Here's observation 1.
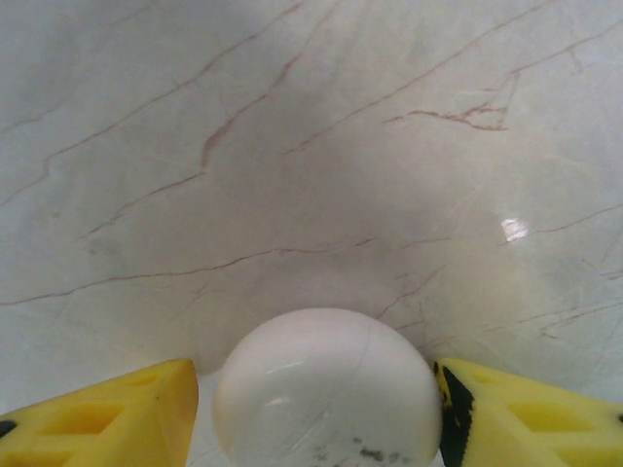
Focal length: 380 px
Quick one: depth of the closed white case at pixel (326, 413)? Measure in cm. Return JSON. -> {"estimate_cm": 7.2}
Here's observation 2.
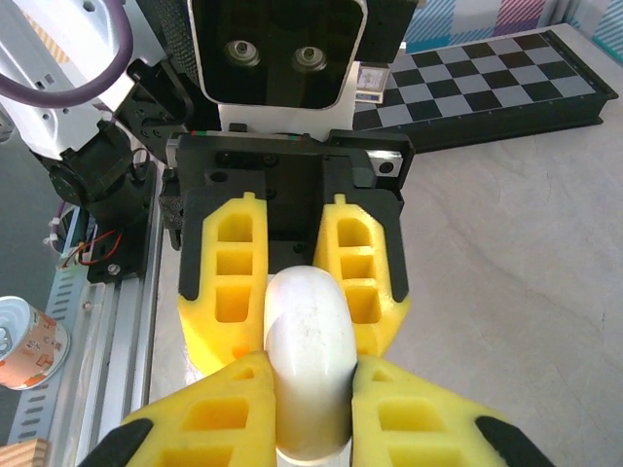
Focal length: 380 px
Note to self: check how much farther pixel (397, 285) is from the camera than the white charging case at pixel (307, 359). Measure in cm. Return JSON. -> {"estimate_cm": 3.7}
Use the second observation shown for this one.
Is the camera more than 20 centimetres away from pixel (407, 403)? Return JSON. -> {"estimate": false}
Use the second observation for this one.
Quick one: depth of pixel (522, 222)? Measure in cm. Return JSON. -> {"estimate_cm": 43.9}
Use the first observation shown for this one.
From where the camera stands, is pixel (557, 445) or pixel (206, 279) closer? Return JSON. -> {"estimate": "pixel (557, 445)"}
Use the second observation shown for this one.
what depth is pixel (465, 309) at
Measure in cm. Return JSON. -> {"estimate_cm": 38.6}
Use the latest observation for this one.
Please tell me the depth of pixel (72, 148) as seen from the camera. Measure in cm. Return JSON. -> {"estimate_cm": 38.6}
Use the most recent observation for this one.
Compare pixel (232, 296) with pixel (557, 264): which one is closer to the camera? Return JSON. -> {"estimate": "pixel (232, 296)"}
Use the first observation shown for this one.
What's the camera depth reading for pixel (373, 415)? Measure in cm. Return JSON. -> {"estimate_cm": 7.2}
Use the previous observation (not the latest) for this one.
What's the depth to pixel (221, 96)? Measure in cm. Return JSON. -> {"estimate_cm": 7.3}
